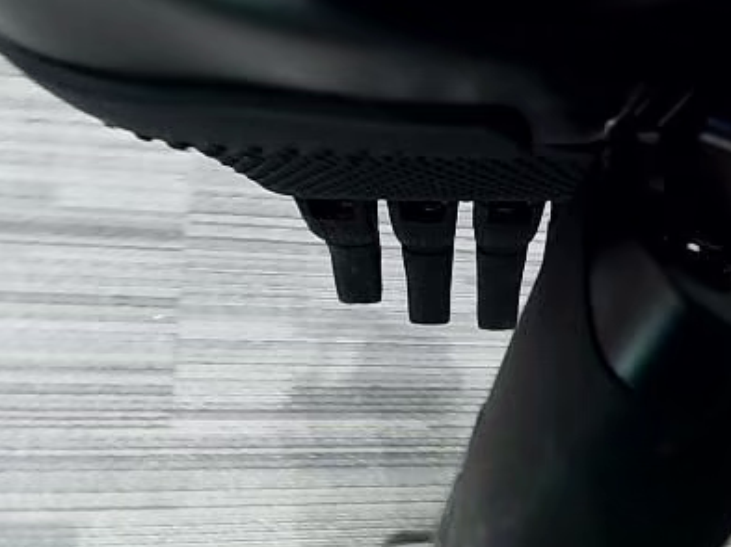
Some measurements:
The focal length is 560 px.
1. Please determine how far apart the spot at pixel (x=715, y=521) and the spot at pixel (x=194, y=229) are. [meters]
Approximately 0.579 meters.
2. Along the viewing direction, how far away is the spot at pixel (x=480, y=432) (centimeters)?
Approximately 8.6 centimeters.
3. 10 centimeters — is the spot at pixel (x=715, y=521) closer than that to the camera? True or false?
True.
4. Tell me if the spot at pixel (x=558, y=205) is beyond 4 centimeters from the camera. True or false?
True.
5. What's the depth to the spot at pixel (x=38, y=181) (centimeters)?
Approximately 62.0 centimeters.
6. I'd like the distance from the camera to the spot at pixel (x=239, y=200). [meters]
Approximately 0.600 meters.
